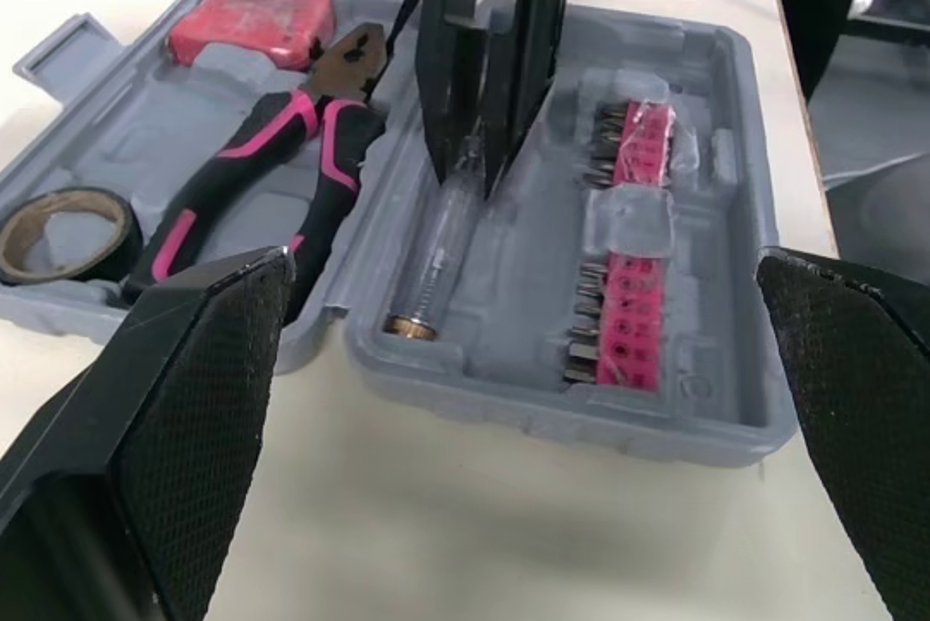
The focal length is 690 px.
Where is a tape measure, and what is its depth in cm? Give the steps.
Position in the image: (255, 16)
Edges: (182, 17), (335, 24)
Apparent span = √((335 - 182)² + (24 - 17)²) = 153 px
Physical span ≈ 6.4 cm
Distance from the camera = focal length · physical span / apparent span = 690 · 6.4 / 153 = 28.9 cm
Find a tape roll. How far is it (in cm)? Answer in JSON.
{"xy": [61, 270], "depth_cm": 20.5}
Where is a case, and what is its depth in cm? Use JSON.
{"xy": [712, 252], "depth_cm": 22.1}
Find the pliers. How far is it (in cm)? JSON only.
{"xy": [265, 159], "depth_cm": 23.8}
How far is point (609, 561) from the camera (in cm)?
16.2
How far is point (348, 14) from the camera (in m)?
0.307
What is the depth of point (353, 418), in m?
0.184
